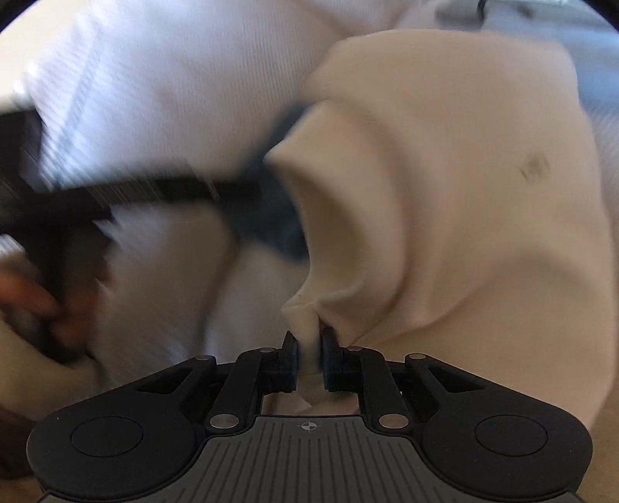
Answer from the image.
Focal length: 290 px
Tell me how far into the scene point (253,169) sits, measured from the camera. (Unit: cm) Roughly is fine. Just the number.
Answer:
30
Q: distance between point (189,160) and point (230,278)? (Unit: cm) Roughly is fine. Just the number.
Answer:
14
What is the true 3D distance from point (289,45) to point (296,261)? (Unit: cm) Roughly is fine. Just the number.
Answer:
33
From where the camera stands, is point (189,160) or point (490,454) closer?
Answer:
point (490,454)
In this image, is point (230,278) over 49cm away from the camera? Reply YES or NO.
Answer:
NO
Taking depth into account, what's the distance between point (490,454) and point (210,320)? (Unit: cm) Roughly is fine. Just the number.
Answer:
31
